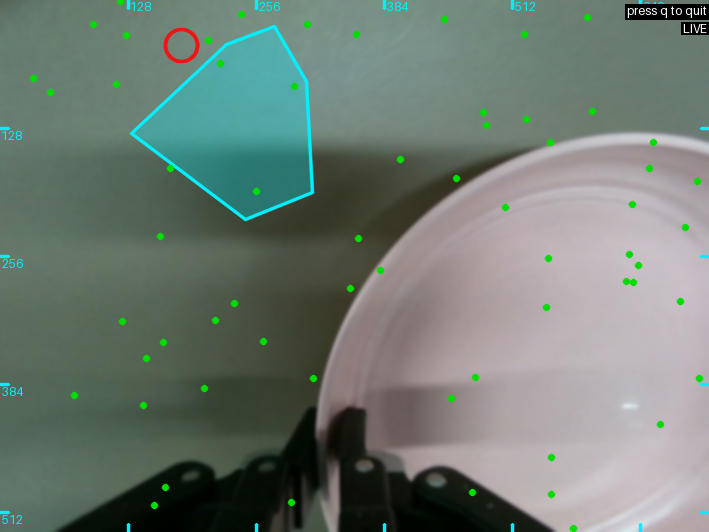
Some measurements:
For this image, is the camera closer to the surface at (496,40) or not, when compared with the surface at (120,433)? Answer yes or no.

yes

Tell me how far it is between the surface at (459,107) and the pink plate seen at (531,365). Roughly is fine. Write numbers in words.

ten centimetres

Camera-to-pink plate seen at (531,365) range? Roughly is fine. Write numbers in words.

sixteen centimetres

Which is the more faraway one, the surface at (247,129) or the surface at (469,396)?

the surface at (469,396)

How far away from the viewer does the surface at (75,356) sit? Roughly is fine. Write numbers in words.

sixteen centimetres

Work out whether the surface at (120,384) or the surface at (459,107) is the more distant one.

the surface at (120,384)

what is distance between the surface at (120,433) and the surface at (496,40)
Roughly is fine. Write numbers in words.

nineteen centimetres

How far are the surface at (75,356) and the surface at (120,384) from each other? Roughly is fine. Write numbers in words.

two centimetres

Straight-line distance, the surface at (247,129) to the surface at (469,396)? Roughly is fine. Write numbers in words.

twelve centimetres

